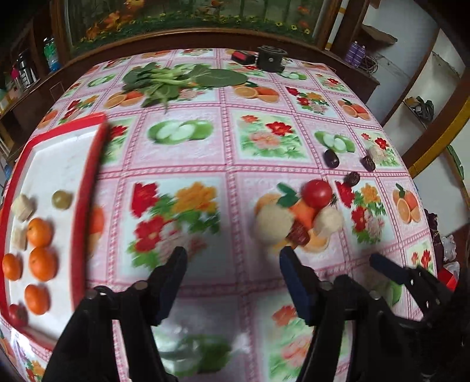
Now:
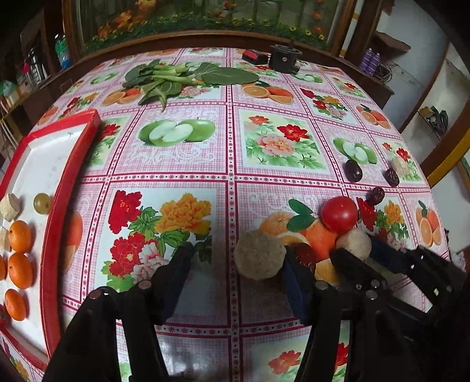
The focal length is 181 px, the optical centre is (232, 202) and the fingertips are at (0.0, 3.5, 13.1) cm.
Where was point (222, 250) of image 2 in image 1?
[228, 224]
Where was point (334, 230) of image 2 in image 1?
[313, 206]
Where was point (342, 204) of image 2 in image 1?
[318, 186]
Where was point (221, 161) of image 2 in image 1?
[221, 154]
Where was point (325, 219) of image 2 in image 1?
[305, 198]
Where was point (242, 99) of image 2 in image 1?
[234, 100]
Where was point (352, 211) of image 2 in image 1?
[327, 191]
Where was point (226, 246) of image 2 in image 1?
[230, 221]
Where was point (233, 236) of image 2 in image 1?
[236, 213]
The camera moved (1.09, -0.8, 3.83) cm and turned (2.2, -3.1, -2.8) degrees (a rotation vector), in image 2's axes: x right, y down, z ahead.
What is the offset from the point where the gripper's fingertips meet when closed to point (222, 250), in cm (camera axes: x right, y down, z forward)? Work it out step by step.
Match in image 1: (228, 224)
Lens distortion: small
Without the rotation = (228, 224) rotated by (-2.2, 3.1, 2.8) degrees = (237, 231)
Parallax in y = 231 - 250 = -19 px
Pixels from centre = 231 - 202 = 29 px
Depth = (focal length × move down - pixels from centre × move ahead) / parallax = (181 × (-0.8) - 29 × 3.83) / (-19) = (-144.8 - 111.07) / (-19) = -255.87 / (-19) = 13.5 cm
Right of the camera = (x - centre x) × depth / focal length = (222 - 232) × 13.5 / 181 = -0.7 cm
Down from the camera = (y - centre y) × depth / focal length = (250 - 202) × 13.5 / 181 = 3.6 cm
Offset = (right, down, depth) - fingertips = (-0.7, 3.6, 13.5) - (0.0, 3.5, 13.1) = (-0.7, 0.1, 0.4) cm
Between the fingers? yes
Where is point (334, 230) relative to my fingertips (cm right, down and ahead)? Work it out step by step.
Match in image 1: (313, 206)
Lens distortion: too large to triangulate
Estimated depth ≈ 13.2 cm
Right of the camera ≈ 8.5 cm
Down from the camera ≈ 2.3 cm
Offset = (right, down, depth) - fingertips = (8.5, 2.3, 13.2) - (0.0, 3.5, 13.1) = (8.5, -1.2, 0.1) cm
Between the fingers? no
